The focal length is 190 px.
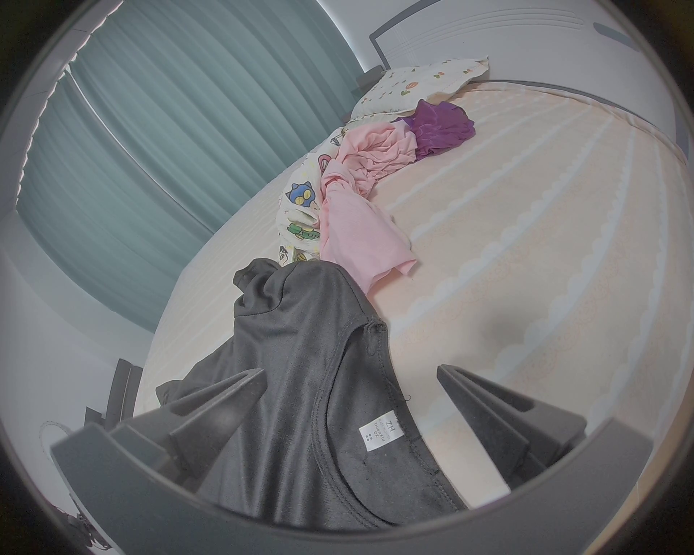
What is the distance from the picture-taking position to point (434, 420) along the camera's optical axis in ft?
0.33

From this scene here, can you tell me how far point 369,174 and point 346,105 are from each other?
138.0 centimetres

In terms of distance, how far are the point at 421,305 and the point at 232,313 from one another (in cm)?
32.7

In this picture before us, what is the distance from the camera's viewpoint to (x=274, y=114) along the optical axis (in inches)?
38.70

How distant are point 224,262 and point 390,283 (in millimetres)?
558

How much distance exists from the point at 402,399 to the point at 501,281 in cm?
12.2

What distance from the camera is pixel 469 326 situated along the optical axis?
0.410 feet

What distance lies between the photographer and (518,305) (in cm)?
11.1

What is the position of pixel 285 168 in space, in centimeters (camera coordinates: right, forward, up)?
(-46.6, 125.6, 83.5)

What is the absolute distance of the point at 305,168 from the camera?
0.25 metres

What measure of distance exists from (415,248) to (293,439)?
22.1 centimetres

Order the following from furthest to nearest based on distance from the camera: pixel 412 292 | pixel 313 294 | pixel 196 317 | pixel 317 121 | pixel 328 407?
pixel 317 121
pixel 196 317
pixel 313 294
pixel 412 292
pixel 328 407

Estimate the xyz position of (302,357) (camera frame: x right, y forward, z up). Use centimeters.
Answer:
(-4.5, 17.8, -8.0)

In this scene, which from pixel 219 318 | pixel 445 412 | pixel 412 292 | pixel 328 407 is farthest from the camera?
pixel 219 318

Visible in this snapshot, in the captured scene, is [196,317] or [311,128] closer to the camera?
[196,317]

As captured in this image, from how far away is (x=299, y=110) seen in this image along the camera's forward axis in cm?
102.5

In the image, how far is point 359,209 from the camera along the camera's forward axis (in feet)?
0.63

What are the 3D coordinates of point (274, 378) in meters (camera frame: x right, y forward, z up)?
(-0.078, 0.179, -0.108)

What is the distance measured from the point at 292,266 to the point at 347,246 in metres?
0.09

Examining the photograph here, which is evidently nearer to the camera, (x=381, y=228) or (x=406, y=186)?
(x=381, y=228)

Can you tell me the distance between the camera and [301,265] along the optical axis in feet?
0.74

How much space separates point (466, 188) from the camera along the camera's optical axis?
0.20 m

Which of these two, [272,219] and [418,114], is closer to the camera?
[418,114]
